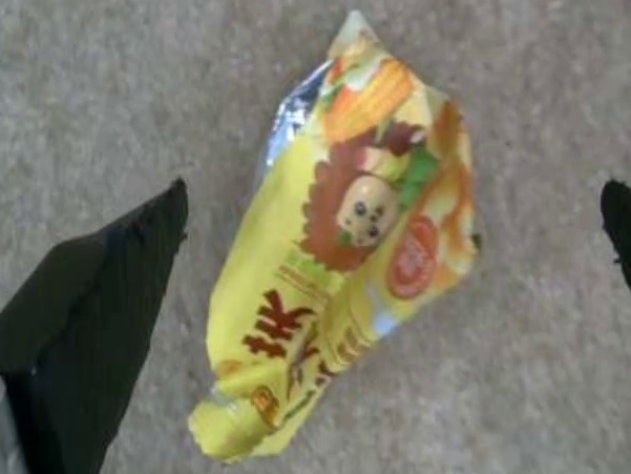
Query: Find which of the spot at (40, 451) and the spot at (285, 313) lies farther from the camera.
Result: spot at (285, 313)
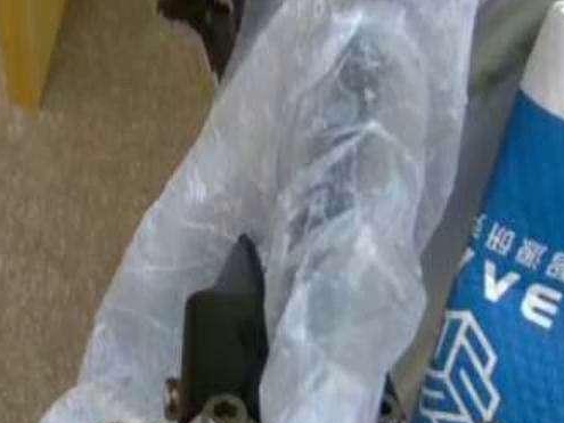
Query: Find which of the spot at (507, 198) and the spot at (0, 128) lies farther from the camera.
Result: spot at (0, 128)
